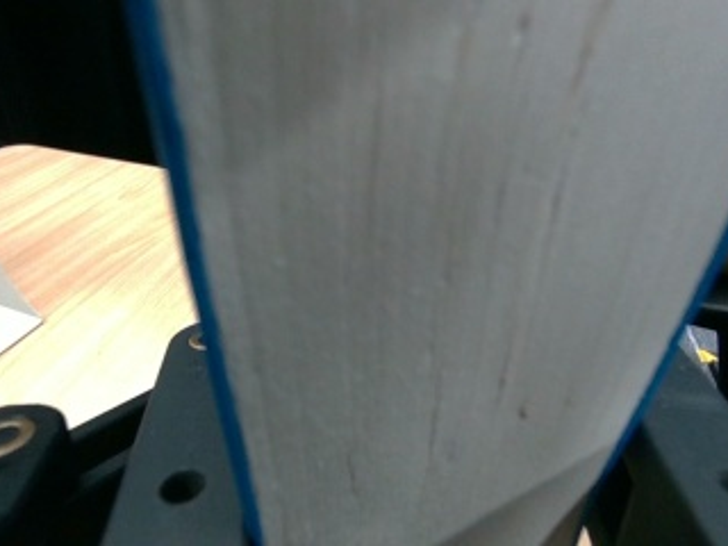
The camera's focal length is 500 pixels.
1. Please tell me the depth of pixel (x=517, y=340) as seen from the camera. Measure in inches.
Around 2.0 in
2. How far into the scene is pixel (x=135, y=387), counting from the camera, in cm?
Around 28.2 cm
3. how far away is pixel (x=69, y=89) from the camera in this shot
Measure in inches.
Around 41.1 in
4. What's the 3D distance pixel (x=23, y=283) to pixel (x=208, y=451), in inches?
Around 14.5 in
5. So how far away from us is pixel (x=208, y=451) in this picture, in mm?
Around 60 mm
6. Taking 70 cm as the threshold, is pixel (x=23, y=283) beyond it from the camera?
Nope
